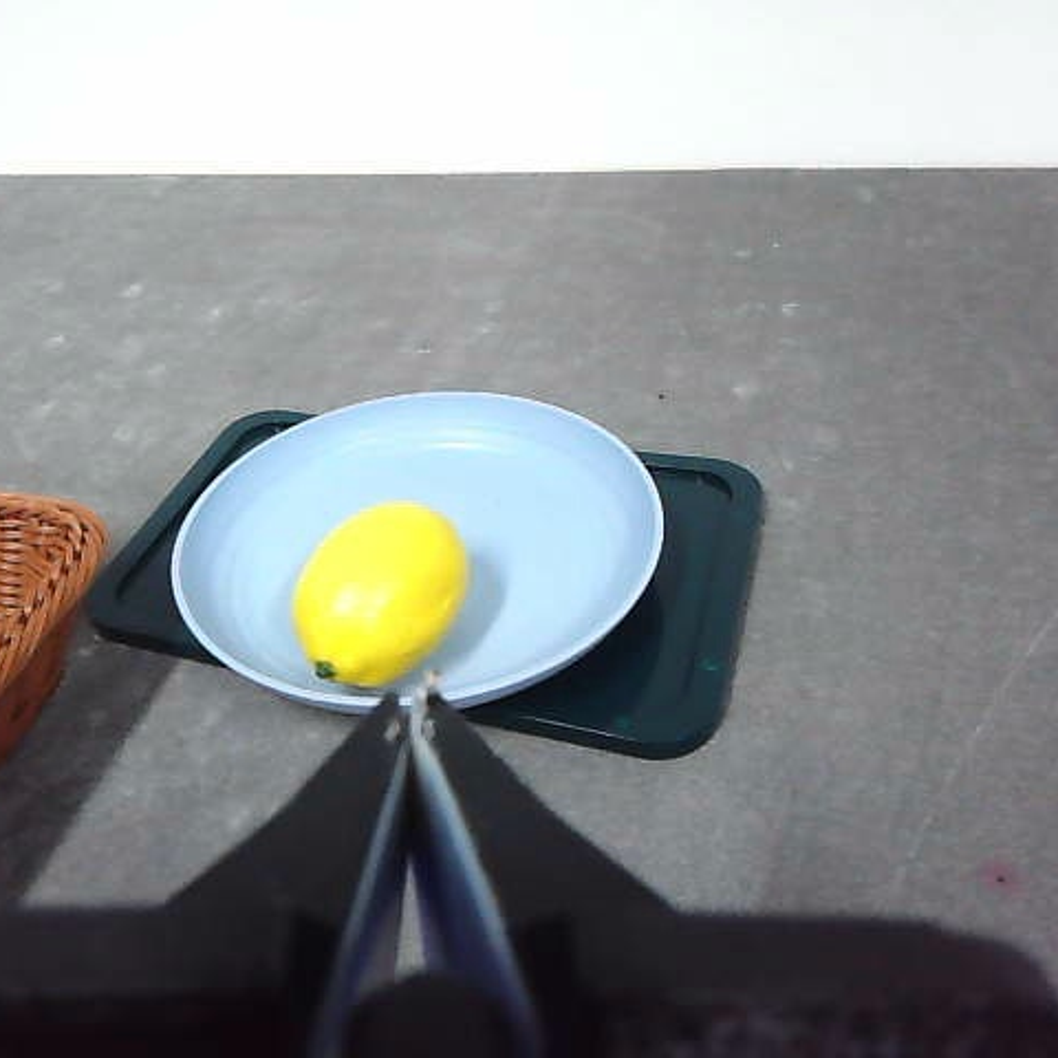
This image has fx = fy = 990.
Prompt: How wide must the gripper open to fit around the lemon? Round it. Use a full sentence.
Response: For the lemon, the width is 7 centimetres.

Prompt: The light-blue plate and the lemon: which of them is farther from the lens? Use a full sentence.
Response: Looking at the light-blue plate and the lemon, the one further back is the light-blue plate.

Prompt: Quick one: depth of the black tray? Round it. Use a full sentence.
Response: Measured from the camera, the black tray is 35 centimetres away.

